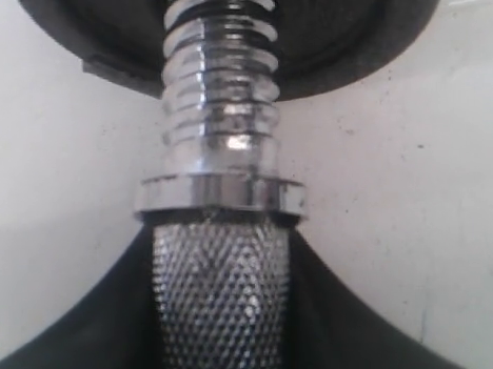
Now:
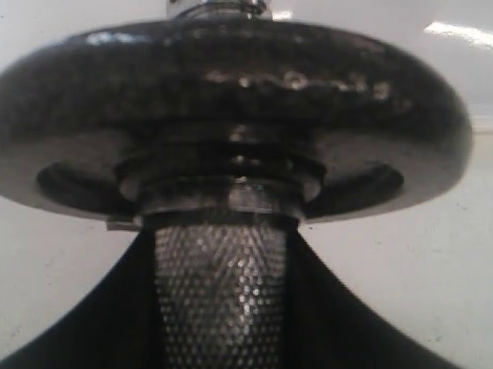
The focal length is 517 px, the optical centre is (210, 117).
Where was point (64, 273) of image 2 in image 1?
[109, 247]
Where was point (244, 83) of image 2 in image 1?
moved
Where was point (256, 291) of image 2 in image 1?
moved
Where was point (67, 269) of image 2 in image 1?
[112, 241]
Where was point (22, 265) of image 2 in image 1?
[60, 242]
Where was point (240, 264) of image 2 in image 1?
moved
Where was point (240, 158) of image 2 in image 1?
moved
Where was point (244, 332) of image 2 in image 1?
moved
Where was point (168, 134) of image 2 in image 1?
moved
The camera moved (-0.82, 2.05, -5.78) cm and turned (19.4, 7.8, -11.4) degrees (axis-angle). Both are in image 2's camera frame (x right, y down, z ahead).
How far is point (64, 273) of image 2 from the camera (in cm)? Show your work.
Match in image 1: (109, 247)
Lens distortion: small
With the camera's turn undone = (109, 247) rotated by (-19.4, -7.8, 11.4) degrees = (-38, 432)
Disparity in y = 432 − 273 = 159 px
Pixels from centre = 432 − 117 = 315 px
Depth = (focal length × move down − pixels from centre × move ahead) ÷ disparity = (517 × 2.05 − 315 × (-5.78)) ÷ 159 = (1059.85 − (-1820.7)) ÷ 159 = 2880.55 ÷ 159 = 18.1 cm
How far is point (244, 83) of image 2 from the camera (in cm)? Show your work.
Match in image 1: it moved, so can't triangulate
Depth by eye ≈ 5.5 cm
